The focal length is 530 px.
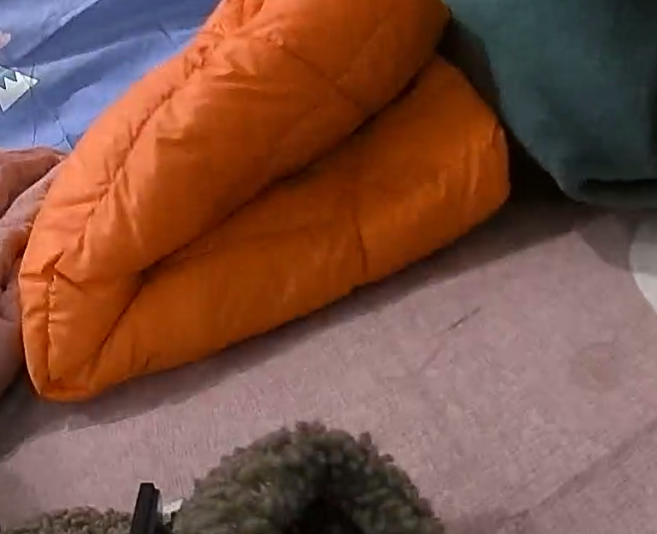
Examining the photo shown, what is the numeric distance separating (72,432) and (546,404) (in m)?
0.173

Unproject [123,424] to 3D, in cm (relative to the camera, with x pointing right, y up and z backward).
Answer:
(-7.5, -5.8, -17.9)

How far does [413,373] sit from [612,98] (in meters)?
0.104

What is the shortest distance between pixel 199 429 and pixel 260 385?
25mm

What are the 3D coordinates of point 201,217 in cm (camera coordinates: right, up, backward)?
(-4.3, 1.8, -18.1)

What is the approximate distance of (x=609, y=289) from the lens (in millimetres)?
152

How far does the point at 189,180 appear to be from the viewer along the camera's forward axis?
0.568ft

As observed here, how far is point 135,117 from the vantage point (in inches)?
7.38

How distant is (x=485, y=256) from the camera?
0.186 metres

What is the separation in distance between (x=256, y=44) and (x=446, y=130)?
0.072 metres

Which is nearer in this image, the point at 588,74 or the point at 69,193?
the point at 588,74

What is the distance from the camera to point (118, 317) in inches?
7.18

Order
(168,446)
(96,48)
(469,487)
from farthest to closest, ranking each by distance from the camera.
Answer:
1. (96,48)
2. (168,446)
3. (469,487)

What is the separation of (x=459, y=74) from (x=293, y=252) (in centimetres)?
9.8

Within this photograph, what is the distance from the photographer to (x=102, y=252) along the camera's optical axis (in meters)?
0.174

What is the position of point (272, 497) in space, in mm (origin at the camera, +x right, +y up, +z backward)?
(-9, -40, -86)

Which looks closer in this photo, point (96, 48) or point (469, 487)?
point (469, 487)

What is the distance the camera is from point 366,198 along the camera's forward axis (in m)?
0.187

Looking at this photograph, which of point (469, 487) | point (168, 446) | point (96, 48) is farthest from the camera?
point (96, 48)

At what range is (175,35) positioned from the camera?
807mm

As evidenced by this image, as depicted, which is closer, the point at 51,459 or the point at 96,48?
the point at 51,459

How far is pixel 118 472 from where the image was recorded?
6.34 inches

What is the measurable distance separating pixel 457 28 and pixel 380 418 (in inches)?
5.82
